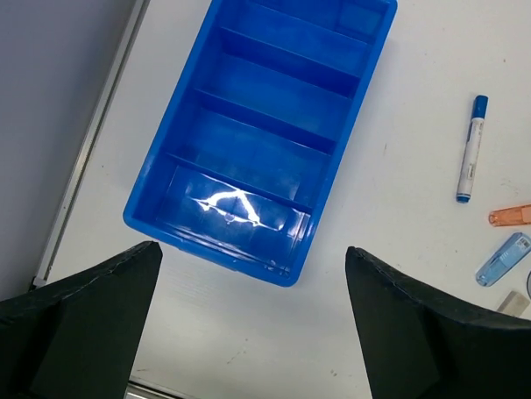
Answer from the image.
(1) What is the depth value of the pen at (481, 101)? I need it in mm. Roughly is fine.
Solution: 449 millimetres
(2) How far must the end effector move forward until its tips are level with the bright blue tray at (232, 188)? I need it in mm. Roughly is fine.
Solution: 229 millimetres
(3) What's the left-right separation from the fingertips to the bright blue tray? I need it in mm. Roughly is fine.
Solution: left: 38 millimetres
